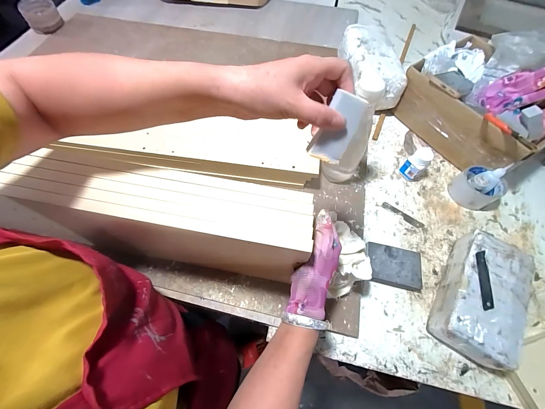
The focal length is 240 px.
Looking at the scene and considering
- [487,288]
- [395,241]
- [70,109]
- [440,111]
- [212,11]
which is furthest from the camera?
[212,11]

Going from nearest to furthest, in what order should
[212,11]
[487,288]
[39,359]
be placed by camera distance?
[39,359] → [487,288] → [212,11]

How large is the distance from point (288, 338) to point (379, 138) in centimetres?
55.2

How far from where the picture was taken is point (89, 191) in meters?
0.302

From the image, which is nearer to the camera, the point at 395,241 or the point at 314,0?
the point at 395,241

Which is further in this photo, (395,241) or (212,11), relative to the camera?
(212,11)

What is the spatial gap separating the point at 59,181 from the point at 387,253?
1.757 feet

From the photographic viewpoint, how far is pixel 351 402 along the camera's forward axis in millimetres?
1093

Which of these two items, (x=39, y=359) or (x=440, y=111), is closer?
(x=39, y=359)

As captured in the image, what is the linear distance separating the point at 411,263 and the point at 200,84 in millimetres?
457

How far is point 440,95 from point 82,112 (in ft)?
2.175

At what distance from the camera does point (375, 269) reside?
0.443 metres

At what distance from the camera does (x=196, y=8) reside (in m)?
0.959

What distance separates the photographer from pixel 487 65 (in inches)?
23.72

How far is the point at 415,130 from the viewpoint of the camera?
25.26 inches

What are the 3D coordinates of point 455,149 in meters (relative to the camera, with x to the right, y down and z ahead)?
(0.437, -0.131, 0.569)

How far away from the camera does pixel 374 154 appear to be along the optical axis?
0.608m

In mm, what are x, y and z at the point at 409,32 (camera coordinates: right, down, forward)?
(482, -605, 843)

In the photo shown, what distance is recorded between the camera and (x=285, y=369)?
0.851 feet

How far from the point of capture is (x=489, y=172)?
51.5 centimetres

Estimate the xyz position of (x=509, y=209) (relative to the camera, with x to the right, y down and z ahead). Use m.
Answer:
(0.534, 0.012, 0.537)

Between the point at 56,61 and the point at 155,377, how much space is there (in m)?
0.308

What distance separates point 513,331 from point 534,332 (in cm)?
11.7
